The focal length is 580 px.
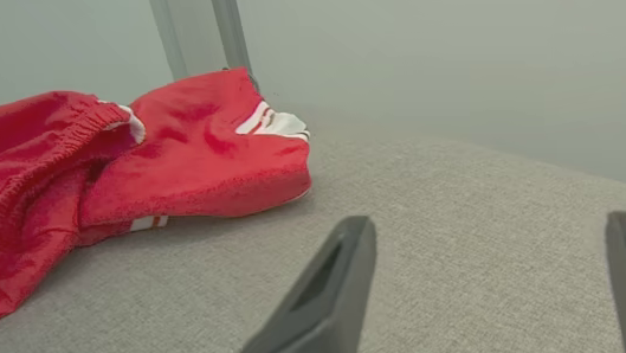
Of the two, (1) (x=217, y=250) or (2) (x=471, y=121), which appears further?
(2) (x=471, y=121)

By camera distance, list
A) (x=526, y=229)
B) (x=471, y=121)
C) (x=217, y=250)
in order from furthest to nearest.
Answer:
(x=471, y=121)
(x=217, y=250)
(x=526, y=229)

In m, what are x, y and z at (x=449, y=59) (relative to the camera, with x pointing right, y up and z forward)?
(0.181, 0.157, 0.767)

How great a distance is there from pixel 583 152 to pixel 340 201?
0.423m

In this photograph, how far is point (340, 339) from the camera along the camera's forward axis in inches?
3.39

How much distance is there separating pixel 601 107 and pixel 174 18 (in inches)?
27.90

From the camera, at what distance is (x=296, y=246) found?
0.345 meters

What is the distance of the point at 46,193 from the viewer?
37.2 cm

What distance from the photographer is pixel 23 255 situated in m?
0.361

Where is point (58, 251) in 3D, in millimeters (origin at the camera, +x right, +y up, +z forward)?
(-132, -41, 359)

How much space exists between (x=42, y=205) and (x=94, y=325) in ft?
0.274

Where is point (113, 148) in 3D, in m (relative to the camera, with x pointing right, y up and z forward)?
(-0.113, 0.016, 0.389)

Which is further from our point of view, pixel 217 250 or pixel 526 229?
pixel 217 250

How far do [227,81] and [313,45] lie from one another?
1.467ft

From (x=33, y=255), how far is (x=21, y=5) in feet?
2.139

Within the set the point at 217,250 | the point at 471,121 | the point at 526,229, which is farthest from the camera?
the point at 471,121

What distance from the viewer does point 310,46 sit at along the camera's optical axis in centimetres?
96.1

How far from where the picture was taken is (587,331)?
23.9 cm

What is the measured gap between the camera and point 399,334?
0.866ft

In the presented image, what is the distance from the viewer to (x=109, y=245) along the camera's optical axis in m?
0.390

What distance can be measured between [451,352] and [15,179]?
9.79 inches

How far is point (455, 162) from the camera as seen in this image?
1.385ft
